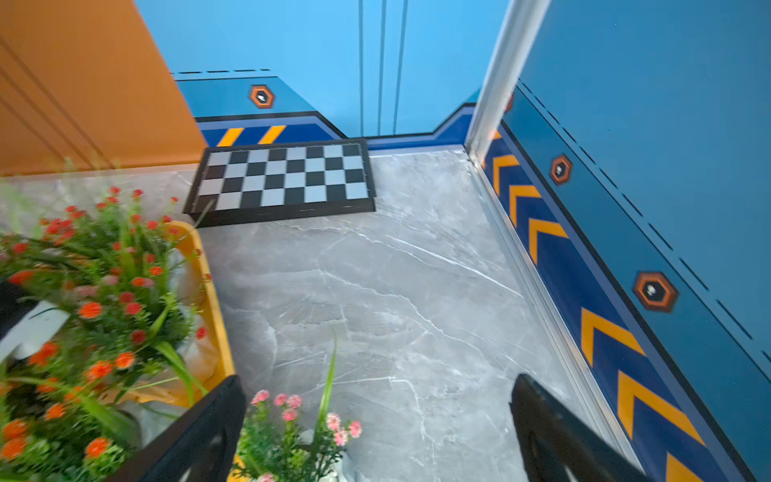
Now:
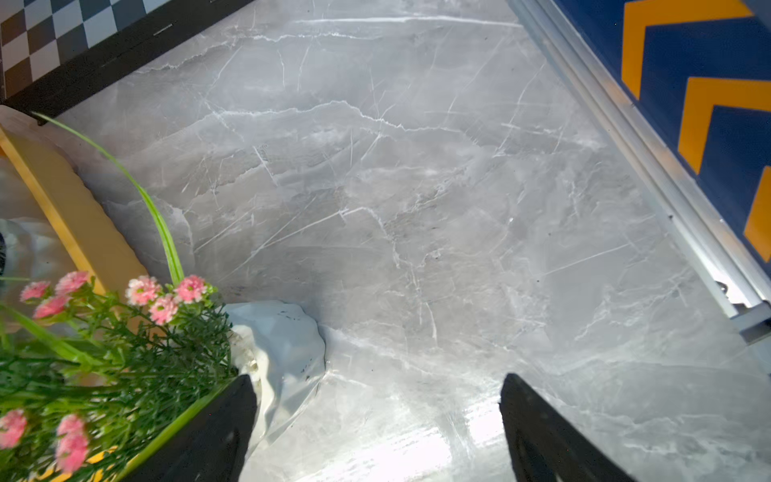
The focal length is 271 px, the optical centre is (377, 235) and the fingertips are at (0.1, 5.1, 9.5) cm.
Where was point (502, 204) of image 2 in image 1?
[502, 416]
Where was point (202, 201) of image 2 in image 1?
[291, 329]
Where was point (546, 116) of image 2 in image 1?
[534, 361]
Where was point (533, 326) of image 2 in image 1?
out of view
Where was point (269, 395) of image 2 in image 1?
out of view
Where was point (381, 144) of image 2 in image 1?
[426, 338]
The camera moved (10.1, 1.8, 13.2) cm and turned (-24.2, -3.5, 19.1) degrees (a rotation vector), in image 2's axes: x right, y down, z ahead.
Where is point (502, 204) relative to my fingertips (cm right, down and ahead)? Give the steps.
Same point in image 1: (502, 416)
Lens distortion: small, but non-square pixels can throw off triangulation
Depth ≈ 22.6 cm
Right of the camera ≈ 10.5 cm
Down from the camera ≈ -2.4 cm
From the fingertips = (right, down, depth) - fingertips = (10.5, -2.4, 22.6) - (0.1, 5.1, 9.5) = (10.4, -7.5, 13.1) cm
Between the fingers? no
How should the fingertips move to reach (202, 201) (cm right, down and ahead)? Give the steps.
Same point in image 1: (291, 329)
Lens distortion: small
Corrected for the turn = (291, 329) rotated by (24.2, 3.5, -19.1) degrees = (328, 231)
Disparity in x = 328 - 202 = 126 px
Pixels from centre = 328 - 377 = -49 px
Depth = (focal length * move right - pixels from centre * move ahead) / disparity = (271 * 10.1 - (-49) * 13.2) / 126 = (2737.1 - (-646.8)) / 126 = 3383.9 / 126 = 26.9 cm
Right of the camera ≈ -17.4 cm
Down from the camera ≈ -3.2 cm
From the fingertips = (right, down, depth) - fingertips = (-17.4, -3.2, 26.9) - (0.1, 5.1, 9.5) = (-17.5, -8.3, 17.4) cm
Between the fingers? no
